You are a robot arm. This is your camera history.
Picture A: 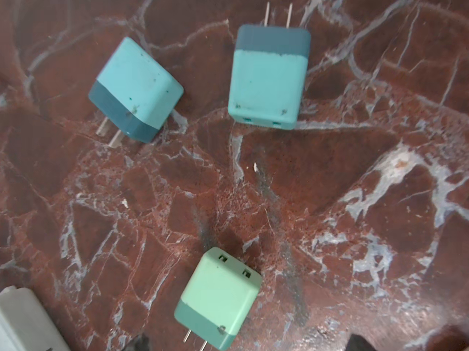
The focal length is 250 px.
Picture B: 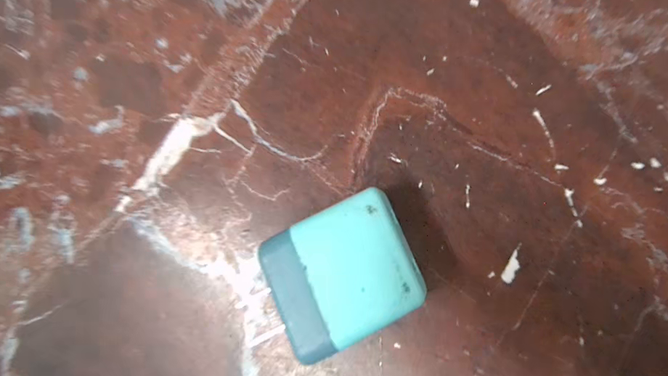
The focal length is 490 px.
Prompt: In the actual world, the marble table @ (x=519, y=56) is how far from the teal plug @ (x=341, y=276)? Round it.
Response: ~4 inches

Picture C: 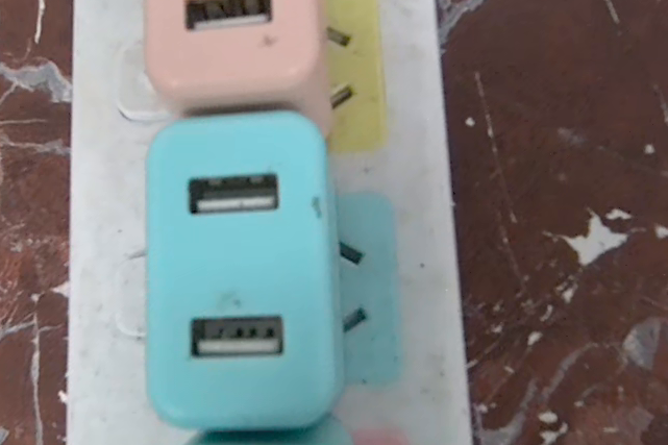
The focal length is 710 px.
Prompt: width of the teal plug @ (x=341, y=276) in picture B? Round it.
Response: ~2 inches

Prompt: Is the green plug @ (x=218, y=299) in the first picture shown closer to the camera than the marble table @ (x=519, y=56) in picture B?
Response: yes

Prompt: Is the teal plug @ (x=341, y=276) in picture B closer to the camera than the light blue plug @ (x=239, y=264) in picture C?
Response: no

